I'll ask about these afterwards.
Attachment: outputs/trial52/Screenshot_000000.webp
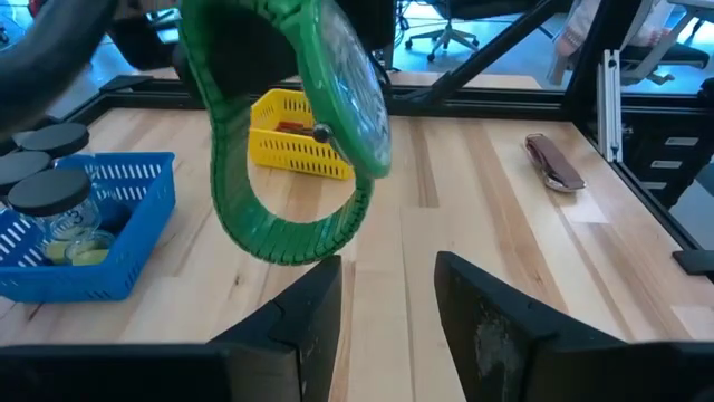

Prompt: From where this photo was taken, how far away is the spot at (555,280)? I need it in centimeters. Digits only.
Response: 32

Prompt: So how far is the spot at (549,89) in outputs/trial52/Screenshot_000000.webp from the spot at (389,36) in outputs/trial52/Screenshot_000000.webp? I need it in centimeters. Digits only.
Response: 57

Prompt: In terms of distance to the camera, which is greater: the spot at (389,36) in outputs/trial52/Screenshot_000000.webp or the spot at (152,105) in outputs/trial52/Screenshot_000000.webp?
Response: spot at (152,105) in outputs/trial52/Screenshot_000000.webp

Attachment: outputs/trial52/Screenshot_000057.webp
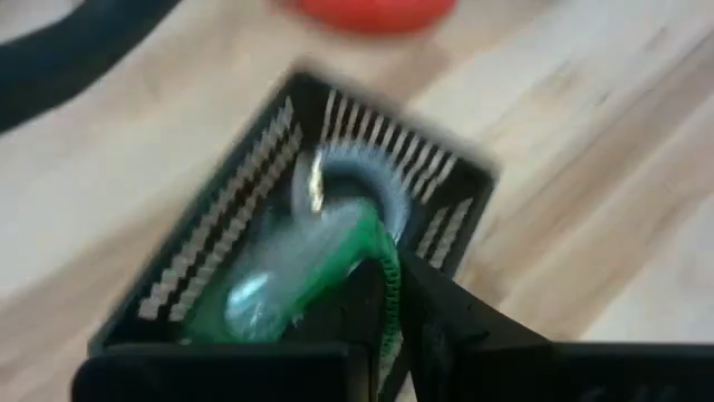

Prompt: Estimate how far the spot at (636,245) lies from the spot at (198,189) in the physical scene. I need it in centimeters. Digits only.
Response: 28

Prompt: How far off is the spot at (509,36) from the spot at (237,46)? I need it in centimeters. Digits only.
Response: 20

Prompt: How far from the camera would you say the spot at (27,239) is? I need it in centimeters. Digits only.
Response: 20

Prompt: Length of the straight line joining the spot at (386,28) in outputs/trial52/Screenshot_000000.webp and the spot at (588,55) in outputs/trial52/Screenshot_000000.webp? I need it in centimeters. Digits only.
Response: 49

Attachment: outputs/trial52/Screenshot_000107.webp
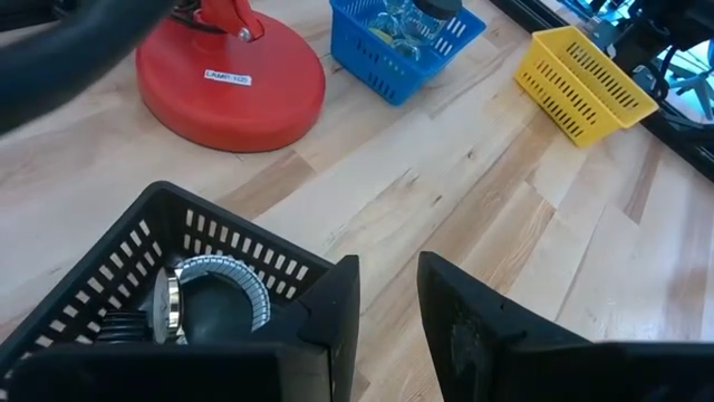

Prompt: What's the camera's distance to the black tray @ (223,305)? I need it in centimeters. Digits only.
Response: 21

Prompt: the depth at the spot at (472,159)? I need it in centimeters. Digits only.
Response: 36

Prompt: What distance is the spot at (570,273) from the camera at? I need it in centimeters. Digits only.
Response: 33

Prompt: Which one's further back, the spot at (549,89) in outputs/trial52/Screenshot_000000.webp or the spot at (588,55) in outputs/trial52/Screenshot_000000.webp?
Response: spot at (549,89) in outputs/trial52/Screenshot_000000.webp

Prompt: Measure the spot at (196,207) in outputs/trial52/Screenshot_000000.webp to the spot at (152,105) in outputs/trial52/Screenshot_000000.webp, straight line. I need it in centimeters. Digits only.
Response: 28

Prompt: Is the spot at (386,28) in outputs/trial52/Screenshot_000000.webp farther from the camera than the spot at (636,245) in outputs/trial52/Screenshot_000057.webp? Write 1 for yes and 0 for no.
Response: 0

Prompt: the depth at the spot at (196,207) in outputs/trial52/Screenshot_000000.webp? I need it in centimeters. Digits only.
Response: 39

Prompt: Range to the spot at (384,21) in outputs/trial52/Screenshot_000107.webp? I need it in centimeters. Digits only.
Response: 36

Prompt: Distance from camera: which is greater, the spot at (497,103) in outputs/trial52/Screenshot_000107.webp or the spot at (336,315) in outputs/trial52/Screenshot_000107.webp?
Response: spot at (497,103) in outputs/trial52/Screenshot_000107.webp

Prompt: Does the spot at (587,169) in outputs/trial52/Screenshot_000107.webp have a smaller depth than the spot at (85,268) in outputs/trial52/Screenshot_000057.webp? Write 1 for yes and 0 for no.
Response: 0

